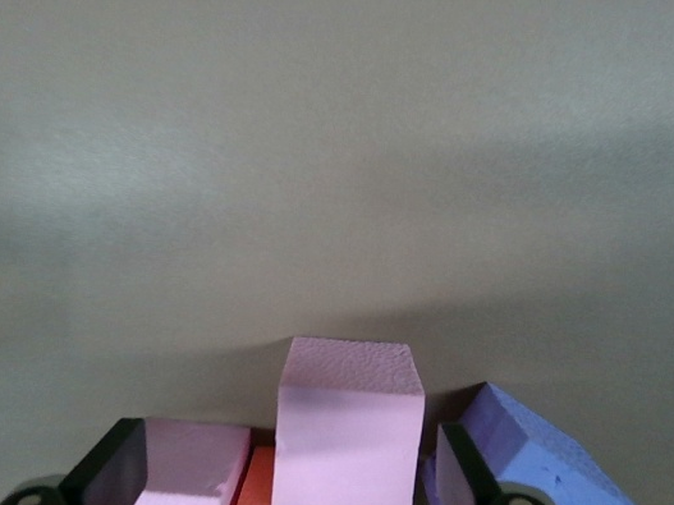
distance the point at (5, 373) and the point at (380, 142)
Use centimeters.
Somewhere around 23.9 centimeters.

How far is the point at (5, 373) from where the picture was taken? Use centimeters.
Estimated at 26.7 centimeters.

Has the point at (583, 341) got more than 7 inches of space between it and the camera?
Yes.

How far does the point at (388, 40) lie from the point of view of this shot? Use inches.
It's 9.2 inches away.

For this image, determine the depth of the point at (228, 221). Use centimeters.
The depth is 25.0 centimeters.

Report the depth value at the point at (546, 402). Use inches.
It's roughly 10.2 inches from the lens.

